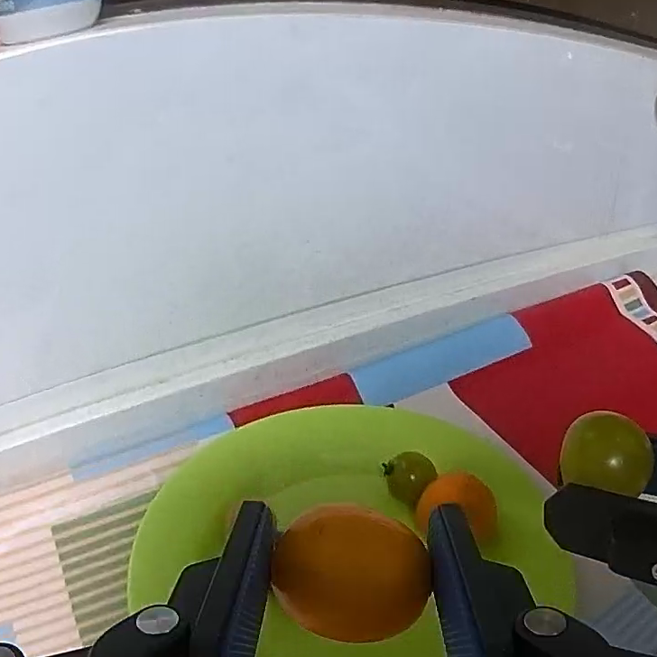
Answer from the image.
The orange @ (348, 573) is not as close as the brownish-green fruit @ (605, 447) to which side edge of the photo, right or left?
right
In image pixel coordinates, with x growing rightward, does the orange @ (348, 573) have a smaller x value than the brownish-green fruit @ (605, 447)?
yes
